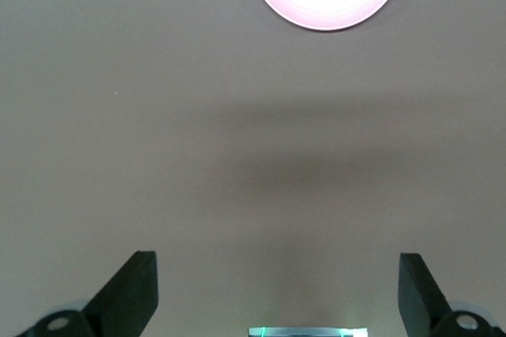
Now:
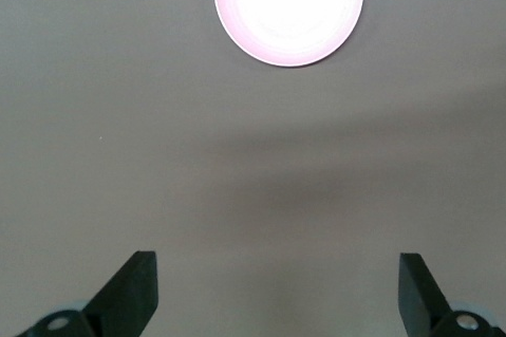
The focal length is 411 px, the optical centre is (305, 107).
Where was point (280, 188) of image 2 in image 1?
[299, 156]
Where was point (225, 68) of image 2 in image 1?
[252, 27]
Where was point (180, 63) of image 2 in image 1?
[204, 19]
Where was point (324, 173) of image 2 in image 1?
[346, 144]
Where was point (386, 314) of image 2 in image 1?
[395, 289]
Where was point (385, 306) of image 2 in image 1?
[395, 282]
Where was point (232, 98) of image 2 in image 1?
[257, 60]
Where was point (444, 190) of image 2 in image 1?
[467, 170]
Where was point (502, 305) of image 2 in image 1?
out of view
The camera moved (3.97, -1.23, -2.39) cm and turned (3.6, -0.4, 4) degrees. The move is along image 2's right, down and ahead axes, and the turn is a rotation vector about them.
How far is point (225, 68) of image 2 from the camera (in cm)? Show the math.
In image 1: (252, 27)
Lens distortion: small
Corrected for the turn = (252, 27) rotated by (-3.6, 0.4, -4) degrees = (251, 57)
Parallax in x = 251 - 225 = 26 px
Pixels from centre = 251 - 305 = -54 px
Depth = (focal length · move right - pixels from centre · move ahead) / parallax = (411 · 3.97 - (-54) · (-2.39)) / 26 = (1631.67 - 129.06) / 26 = 1502.61 / 26 = 57.8 cm
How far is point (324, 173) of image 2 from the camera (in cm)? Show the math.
In image 1: (346, 144)
Lens distortion: small
Corrected for the turn = (346, 144) rotated by (-3.6, 0.4, -4) degrees = (353, 167)
Parallax in x = 353 - 324 = 29 px
Pixels from centre = 353 - 305 = 48 px
Depth = (focal length · move right - pixels from centre · move ahead) / parallax = (411 · 3.97 - 48 · (-2.39)) / 29 = (1631.67 - (-114.72)) / 29 = 1746.39 / 29 = 60.2 cm
